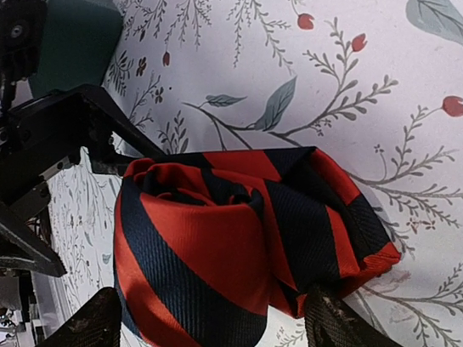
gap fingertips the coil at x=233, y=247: 3.2 cm
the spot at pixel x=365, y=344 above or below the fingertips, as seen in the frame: below
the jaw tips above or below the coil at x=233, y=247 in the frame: below
